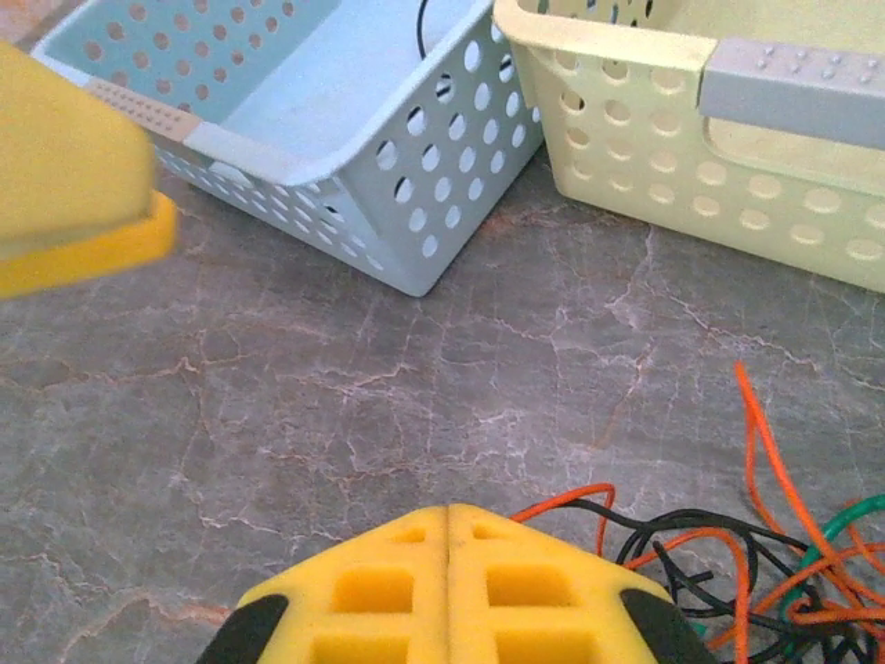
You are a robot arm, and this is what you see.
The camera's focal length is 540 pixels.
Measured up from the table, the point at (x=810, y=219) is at 3.2 cm.
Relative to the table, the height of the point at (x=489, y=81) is 5.9 cm.
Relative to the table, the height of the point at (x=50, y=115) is 14.0 cm.
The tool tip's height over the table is 7.9 cm.
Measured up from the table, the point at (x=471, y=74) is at 6.7 cm.
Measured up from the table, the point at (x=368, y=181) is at 6.9 cm.
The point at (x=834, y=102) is 8.2 cm above the table.
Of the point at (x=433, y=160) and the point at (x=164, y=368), the point at (x=433, y=160) is higher.
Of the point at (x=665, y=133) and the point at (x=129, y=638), the point at (x=665, y=133) is higher.
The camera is 17.4 cm above the table.
